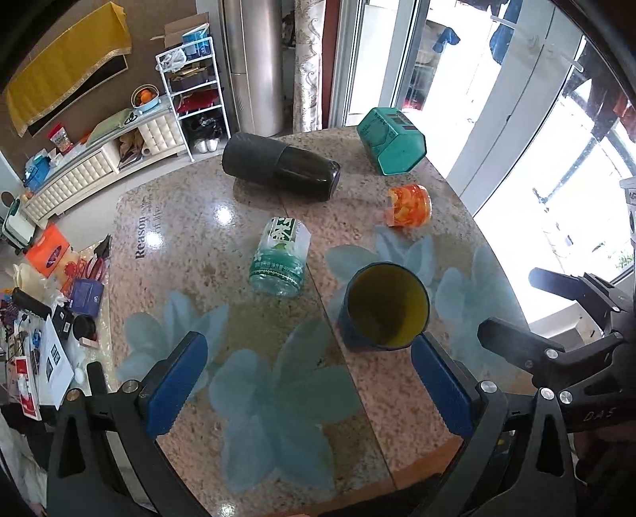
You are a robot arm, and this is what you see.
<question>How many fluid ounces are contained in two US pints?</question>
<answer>32 US fluid ounces</answer>
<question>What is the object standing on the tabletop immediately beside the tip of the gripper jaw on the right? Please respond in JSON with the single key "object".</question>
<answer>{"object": "cup"}</answer>
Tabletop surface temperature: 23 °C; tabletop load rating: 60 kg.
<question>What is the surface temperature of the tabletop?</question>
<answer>The surface temperature of the tabletop is 23 °C.</answer>
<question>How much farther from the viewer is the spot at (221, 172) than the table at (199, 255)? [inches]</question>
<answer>2.9 inches</answer>
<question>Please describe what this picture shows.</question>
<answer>A fisheye view shows black gripper jaws with blue pads around a speckled, flower-patterned tabletop holding several containers, in a cluttered room with bright glass doors.</answer>
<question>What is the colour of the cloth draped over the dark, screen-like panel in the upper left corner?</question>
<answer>Golden yellow</answer>
